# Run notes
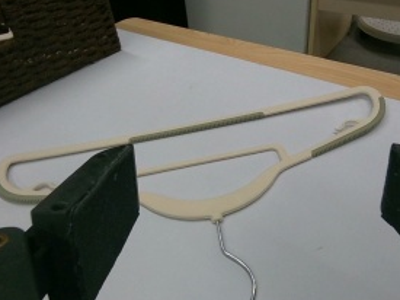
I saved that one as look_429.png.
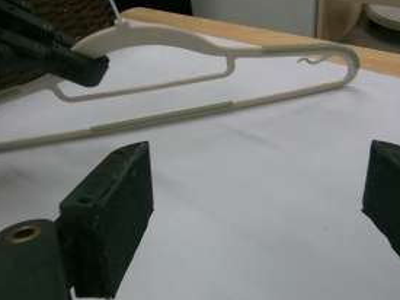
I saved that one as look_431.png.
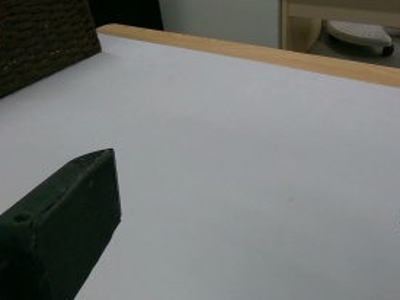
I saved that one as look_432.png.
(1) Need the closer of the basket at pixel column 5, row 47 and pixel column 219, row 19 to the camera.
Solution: The basket at pixel column 5, row 47.
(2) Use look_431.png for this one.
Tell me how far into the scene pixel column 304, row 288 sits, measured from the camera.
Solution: 0.186 meters.
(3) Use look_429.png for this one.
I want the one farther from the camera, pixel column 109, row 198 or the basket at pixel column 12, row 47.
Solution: The basket at pixel column 12, row 47.
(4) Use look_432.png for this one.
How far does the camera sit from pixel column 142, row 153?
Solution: 0.332 meters.
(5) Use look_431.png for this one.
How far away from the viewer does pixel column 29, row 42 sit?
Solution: 0.220 meters.
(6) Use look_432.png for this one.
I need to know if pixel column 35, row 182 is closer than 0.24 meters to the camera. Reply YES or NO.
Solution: NO.
